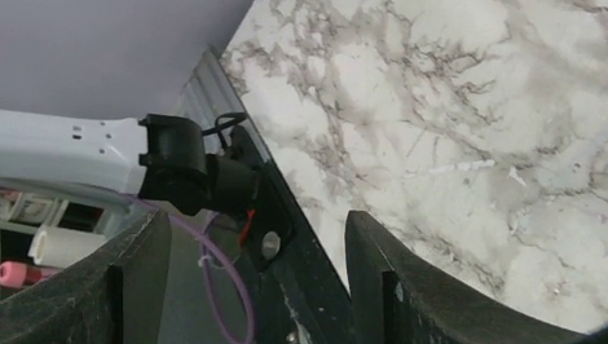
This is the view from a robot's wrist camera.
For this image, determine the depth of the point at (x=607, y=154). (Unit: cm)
36.1 centimetres
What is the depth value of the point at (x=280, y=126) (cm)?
65.1 centimetres
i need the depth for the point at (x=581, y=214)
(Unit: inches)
14.4 inches
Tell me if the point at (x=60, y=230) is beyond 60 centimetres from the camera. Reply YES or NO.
YES
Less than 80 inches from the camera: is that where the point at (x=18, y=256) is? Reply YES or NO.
NO
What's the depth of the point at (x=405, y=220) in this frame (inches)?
18.7 inches
